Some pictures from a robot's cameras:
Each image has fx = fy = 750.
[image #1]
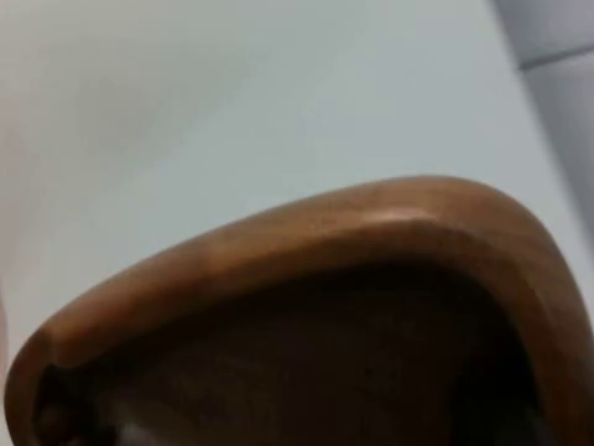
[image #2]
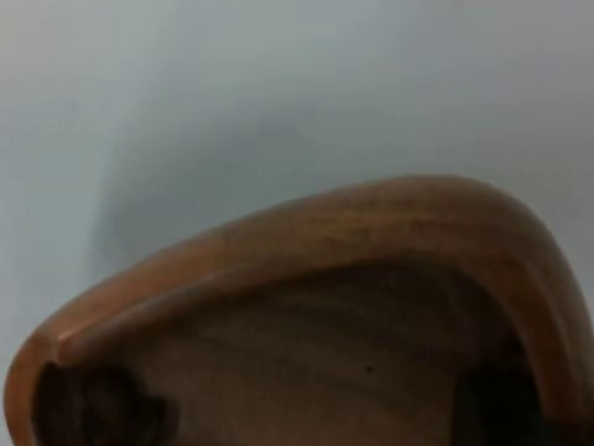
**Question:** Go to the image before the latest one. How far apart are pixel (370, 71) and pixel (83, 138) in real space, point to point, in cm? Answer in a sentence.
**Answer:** In the real scene, pixel (370, 71) and pixel (83, 138) are separated by 20.0 centimetres, point to point.

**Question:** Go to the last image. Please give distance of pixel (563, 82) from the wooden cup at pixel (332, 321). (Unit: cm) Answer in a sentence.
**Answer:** The wooden cup at pixel (332, 321) lies at a distance from pixel (563, 82) of about 7.7 centimetres.

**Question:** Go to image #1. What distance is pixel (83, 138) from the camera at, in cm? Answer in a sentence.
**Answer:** Looking through the camera, pixel (83, 138) is about 37.1 centimetres away.

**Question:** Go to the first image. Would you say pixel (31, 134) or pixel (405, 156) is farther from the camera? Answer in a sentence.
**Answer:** In terms of distance to the camera, between pixel (31, 134) and pixel (405, 156) the larger belongs to pixel (405, 156).

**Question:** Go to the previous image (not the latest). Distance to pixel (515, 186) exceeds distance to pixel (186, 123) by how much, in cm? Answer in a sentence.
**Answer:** The depth of pixel (515, 186) minus the depth of pixel (186, 123) comes out to 15.2 centimetres.

